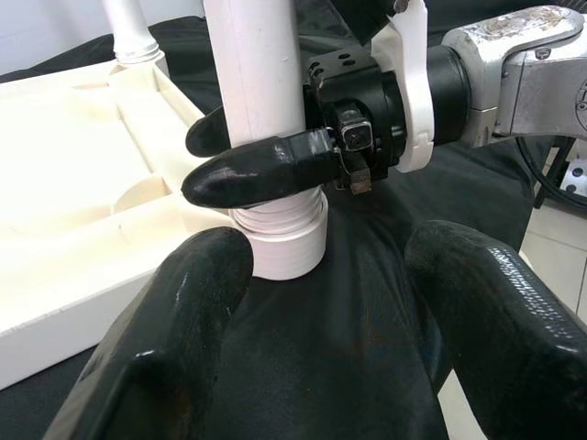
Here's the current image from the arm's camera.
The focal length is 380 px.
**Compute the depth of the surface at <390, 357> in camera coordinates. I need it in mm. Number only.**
187

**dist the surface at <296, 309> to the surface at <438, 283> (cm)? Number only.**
13.5

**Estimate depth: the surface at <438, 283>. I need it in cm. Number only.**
8.5

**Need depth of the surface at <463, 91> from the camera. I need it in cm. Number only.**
17.4

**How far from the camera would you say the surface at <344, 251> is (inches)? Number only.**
9.6

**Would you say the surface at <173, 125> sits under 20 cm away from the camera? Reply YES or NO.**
NO

